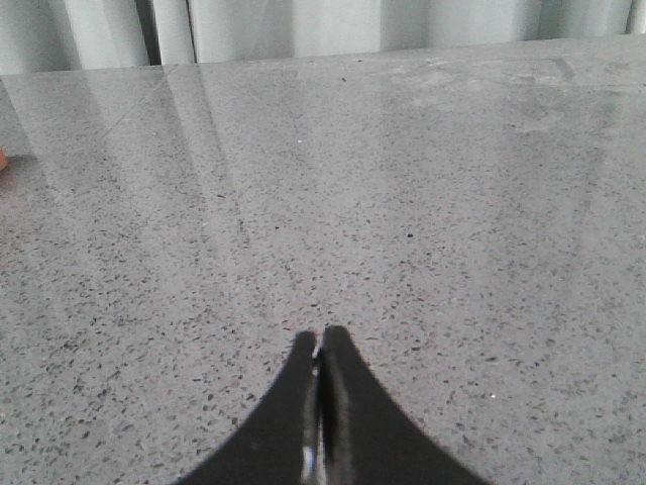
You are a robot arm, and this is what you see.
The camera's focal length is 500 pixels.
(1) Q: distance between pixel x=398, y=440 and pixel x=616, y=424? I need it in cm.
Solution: 13.3
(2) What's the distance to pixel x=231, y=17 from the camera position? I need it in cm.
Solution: 59.8
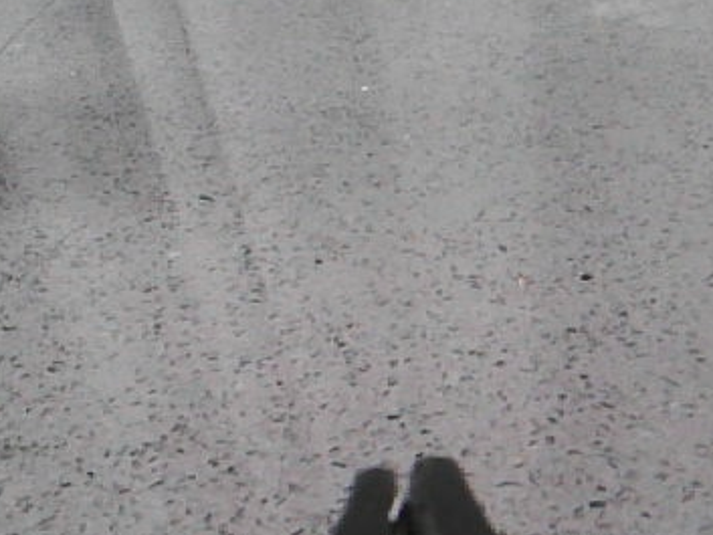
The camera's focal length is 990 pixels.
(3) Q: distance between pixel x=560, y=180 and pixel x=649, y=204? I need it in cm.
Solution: 3.0
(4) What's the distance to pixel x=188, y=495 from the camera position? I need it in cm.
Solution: 21.0
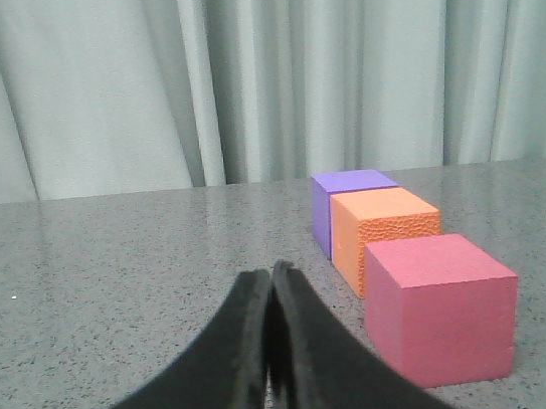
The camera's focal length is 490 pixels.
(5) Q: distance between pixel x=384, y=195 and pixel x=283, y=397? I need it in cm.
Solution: 30.9
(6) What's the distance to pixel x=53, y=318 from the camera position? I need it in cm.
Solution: 35.0
